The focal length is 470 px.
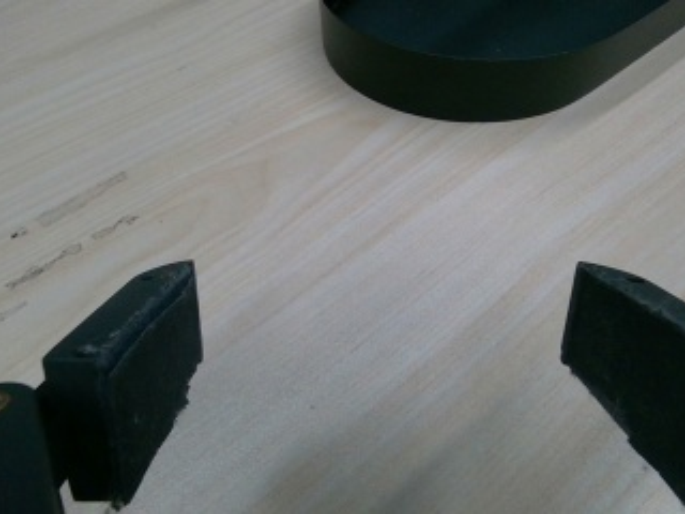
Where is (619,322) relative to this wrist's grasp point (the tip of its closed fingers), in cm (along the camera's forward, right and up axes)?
(-3.1, 4.0, -0.4)

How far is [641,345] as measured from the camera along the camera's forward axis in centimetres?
7.8

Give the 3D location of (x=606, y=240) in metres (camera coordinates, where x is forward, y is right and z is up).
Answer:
(0.171, 0.098, 0.006)

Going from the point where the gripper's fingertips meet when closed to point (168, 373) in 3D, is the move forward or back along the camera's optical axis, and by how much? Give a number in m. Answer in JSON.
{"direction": "back", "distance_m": 0.031}

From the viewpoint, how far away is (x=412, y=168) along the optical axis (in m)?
0.196

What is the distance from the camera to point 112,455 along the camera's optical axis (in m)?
0.067

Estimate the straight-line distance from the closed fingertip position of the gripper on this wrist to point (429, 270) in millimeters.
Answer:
59

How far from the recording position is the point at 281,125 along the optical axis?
0.216 meters

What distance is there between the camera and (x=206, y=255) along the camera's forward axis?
178mm

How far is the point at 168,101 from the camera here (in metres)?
0.230

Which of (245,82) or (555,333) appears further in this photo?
(245,82)

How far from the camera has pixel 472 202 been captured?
184 millimetres

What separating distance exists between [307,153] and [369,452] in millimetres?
126

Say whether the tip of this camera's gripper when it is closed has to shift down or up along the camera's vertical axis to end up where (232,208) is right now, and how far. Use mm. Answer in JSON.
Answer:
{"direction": "up", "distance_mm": 27}

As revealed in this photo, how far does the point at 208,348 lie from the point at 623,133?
0.630ft

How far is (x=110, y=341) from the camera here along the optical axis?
6.7 cm

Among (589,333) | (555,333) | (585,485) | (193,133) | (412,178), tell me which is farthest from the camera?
(193,133)

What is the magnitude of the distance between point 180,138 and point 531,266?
0.162 m

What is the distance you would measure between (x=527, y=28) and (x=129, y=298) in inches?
9.63

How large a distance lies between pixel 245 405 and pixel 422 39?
0.653ft

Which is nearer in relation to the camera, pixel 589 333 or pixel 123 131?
pixel 589 333

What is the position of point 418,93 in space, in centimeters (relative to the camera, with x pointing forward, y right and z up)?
(20.5, 3.4, 7.2)

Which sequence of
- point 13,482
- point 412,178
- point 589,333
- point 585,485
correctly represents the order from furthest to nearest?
1. point 412,178
2. point 585,485
3. point 589,333
4. point 13,482

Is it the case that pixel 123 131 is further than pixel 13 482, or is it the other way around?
pixel 123 131

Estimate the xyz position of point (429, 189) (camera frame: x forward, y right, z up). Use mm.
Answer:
(189, 35, 27)

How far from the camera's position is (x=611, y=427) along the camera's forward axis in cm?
13.6

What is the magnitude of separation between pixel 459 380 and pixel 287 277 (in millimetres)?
69
